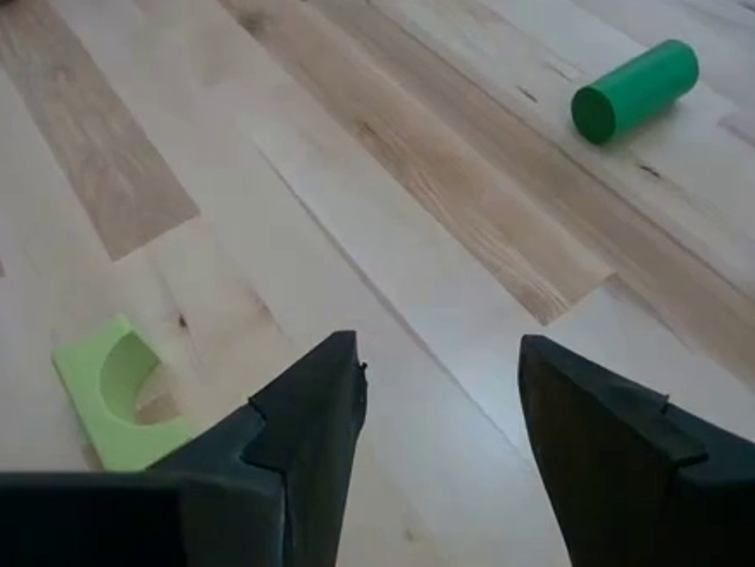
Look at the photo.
If a robot asked for the leftmost of the light green arch block at (112,397) and the green cylinder at (636,88) picked the light green arch block at (112,397), did it make a mistake? Answer in JSON.

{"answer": "no"}

If this photo were mirrored by mistake, on which side of the green cylinder at (636,88) would the light green arch block at (112,397) appear, right or left? Answer in JSON.

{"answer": "right"}

